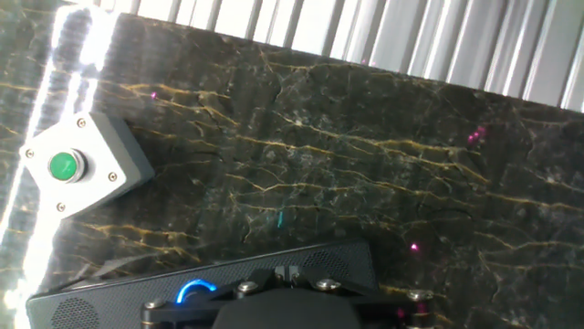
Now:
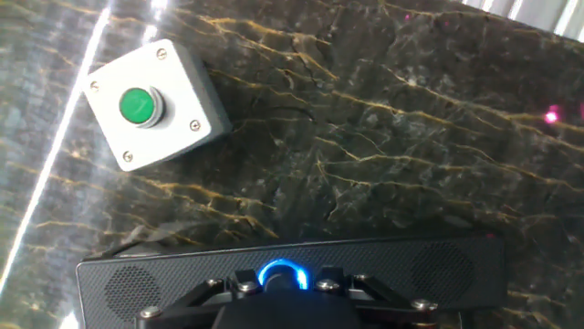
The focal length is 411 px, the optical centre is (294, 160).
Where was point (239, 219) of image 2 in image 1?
[168, 251]
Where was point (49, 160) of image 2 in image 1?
[5, 215]
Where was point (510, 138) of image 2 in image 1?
[381, 160]
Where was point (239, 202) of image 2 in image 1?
[167, 236]
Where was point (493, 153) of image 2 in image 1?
[369, 174]
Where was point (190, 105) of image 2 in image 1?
[107, 161]
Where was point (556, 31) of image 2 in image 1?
[406, 72]
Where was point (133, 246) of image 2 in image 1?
[78, 281]
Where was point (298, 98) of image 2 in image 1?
[208, 143]
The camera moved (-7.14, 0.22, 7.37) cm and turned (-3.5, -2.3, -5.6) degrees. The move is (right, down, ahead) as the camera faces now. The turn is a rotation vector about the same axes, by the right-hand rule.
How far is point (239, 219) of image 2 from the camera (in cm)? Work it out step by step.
Match in image 1: (168, 251)
Lens distortion: small
With the camera's turn undone = (168, 251) rotated by (3.5, 2.3, 5.6) degrees = (180, 213)
Disparity in x = 180 - 239 = -59 px
Pixels from centre = 180 - 294 = -114 px
Depth = (focal length · move right - pixels from centre · move ahead) / disparity = (411 · (-7.14) - (-114) · 7.37) / (-59) = (-2934.54 - (-840.18)) / (-59) = -2094.36 / (-59) = 35.5 cm
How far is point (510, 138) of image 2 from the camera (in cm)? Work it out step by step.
Match in image 1: (381, 160)
Lens distortion: small
With the camera's turn undone = (381, 160) rotated by (3.5, 2.3, 5.6) degrees = (399, 144)
Disparity in x = 399 - 510 = -111 px
Pixels from centre = 399 - 294 = 105 px
Depth = (focal length · move right - pixels from centre · move ahead) / disparity = (411 · (-7.14) - 105 · 7.37) / (-111) = (-2934.54 - 773.85) / (-111) = -3708.39 / (-111) = 33.4 cm
